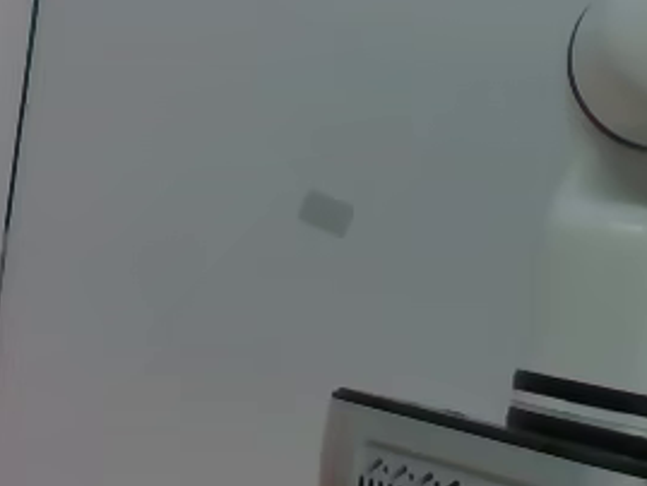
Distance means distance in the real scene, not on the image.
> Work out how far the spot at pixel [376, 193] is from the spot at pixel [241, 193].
3 inches.
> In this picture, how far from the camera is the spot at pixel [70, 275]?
35 inches.
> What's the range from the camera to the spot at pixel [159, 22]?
34 inches.
